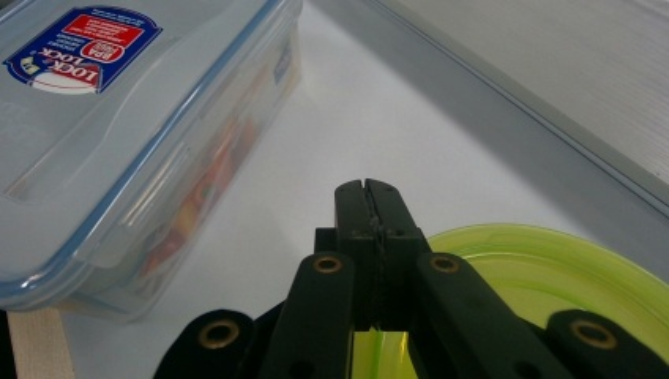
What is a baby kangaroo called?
A joey
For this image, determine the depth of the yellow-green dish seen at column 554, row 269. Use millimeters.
147
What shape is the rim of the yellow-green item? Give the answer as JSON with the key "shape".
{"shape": "round"}
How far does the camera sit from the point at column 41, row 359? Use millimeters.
150
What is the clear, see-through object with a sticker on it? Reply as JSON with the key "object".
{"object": "plastic food storage container"}
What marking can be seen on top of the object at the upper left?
It has a blue, red and white brand label stuck on it.
